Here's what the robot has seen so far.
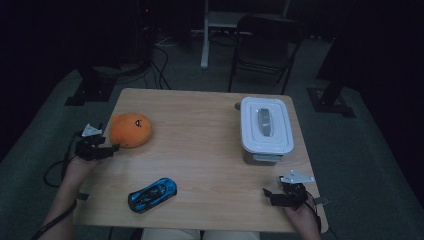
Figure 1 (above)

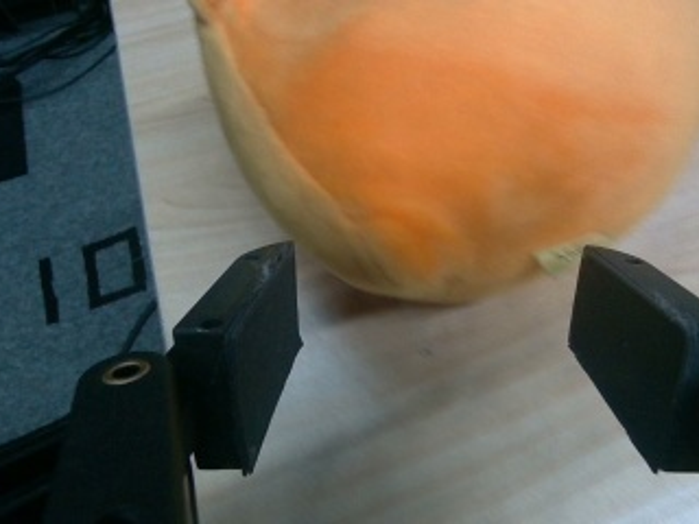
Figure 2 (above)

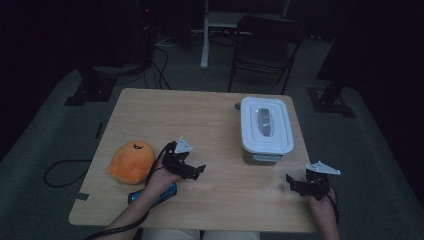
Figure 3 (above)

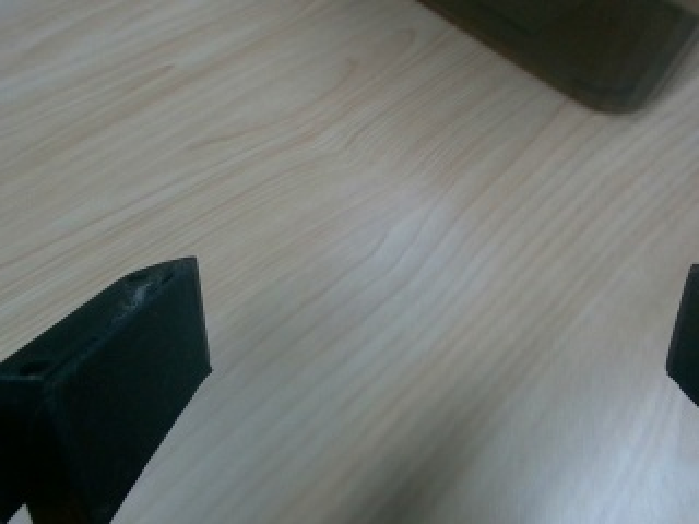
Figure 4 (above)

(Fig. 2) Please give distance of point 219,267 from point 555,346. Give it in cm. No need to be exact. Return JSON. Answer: {"answer_cm": 12}
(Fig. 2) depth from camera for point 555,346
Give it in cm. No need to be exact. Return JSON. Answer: {"answer_cm": 15}
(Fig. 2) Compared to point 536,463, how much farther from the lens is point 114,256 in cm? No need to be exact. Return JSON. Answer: {"answer_cm": 78}
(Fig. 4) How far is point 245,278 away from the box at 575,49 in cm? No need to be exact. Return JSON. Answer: {"answer_cm": 22}
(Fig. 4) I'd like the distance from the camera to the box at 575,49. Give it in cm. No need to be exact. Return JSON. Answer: {"answer_cm": 25}
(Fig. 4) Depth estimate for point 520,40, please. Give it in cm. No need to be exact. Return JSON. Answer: {"answer_cm": 26}
